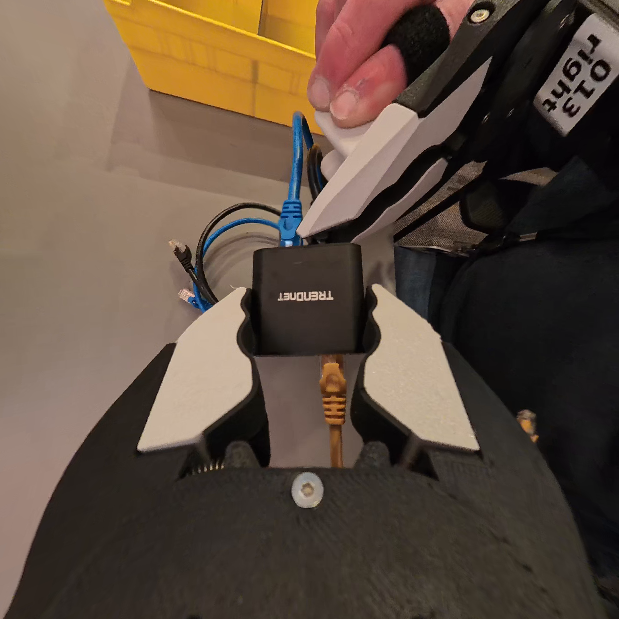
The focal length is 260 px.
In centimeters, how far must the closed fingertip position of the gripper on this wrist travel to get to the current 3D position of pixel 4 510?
33.0

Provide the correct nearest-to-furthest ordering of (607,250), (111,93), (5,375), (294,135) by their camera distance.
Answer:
(294,135) → (607,250) → (5,375) → (111,93)

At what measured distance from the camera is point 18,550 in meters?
0.220

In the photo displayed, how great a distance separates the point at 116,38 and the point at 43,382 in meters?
0.423

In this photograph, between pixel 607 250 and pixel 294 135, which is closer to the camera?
pixel 294 135

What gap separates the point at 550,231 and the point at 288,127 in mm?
340

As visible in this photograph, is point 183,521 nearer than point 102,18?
Yes

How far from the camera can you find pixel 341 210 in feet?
0.383

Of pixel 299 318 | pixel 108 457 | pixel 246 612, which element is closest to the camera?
pixel 246 612

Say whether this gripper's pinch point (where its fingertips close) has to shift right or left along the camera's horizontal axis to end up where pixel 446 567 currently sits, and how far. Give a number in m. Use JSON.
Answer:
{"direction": "right", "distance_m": 0.021}

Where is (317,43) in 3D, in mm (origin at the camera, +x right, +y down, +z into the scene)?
(4, -146, 142)

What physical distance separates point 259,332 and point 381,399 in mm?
62

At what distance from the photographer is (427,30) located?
10.5cm

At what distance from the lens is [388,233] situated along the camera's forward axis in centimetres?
37.2

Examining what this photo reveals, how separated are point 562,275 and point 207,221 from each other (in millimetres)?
371

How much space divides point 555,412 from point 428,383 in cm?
25.0

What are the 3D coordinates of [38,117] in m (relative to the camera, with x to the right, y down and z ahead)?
(-0.303, -0.214, 0.290)

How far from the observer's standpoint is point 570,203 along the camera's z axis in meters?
0.248

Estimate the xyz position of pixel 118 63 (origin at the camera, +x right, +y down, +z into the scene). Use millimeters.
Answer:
(-238, -308, 325)

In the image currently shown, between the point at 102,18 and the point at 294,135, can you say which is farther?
the point at 102,18

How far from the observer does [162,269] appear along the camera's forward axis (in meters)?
0.292

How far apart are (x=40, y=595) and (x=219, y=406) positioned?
0.126 ft

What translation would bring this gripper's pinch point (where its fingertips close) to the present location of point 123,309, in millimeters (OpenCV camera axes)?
(-197, 10, 132)

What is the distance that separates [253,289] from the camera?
121mm

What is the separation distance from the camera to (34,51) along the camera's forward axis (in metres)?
0.303

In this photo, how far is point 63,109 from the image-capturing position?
298 mm

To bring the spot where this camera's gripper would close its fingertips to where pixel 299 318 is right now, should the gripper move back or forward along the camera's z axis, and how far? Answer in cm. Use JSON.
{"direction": "back", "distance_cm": 3.1}
